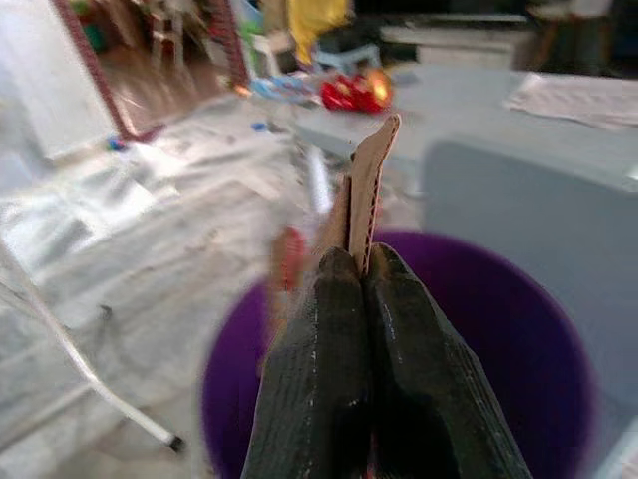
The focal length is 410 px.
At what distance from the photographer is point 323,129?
953mm

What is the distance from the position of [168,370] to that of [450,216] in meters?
0.876

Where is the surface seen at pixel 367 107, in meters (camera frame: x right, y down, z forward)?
(0.114, -0.305, 0.946)

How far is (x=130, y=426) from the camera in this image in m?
0.949

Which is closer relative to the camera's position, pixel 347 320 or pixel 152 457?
pixel 347 320

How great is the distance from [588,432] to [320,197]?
91.7 cm

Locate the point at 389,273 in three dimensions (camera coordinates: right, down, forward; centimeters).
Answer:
(1.4, 0.7, 7.7)

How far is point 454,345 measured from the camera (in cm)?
6.3

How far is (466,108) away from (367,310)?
0.944 m

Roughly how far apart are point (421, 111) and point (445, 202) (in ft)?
1.737

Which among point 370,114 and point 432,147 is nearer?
point 432,147

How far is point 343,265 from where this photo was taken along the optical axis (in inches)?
3.24

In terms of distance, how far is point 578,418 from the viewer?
0.261 meters

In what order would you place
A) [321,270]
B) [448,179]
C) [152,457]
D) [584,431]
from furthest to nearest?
1. [152,457]
2. [448,179]
3. [584,431]
4. [321,270]

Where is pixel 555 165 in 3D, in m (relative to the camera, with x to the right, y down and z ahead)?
(0.216, -0.066, 0.365)

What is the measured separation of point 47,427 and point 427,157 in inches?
43.58

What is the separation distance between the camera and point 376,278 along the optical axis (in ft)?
0.255

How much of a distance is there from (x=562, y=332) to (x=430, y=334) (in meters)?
0.283

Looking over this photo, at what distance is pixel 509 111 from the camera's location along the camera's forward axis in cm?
86.5

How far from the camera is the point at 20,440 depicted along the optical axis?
984 millimetres

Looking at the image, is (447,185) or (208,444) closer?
(208,444)

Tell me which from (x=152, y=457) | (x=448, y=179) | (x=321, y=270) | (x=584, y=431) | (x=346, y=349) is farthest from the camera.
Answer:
(x=152, y=457)

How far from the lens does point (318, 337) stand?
61 mm
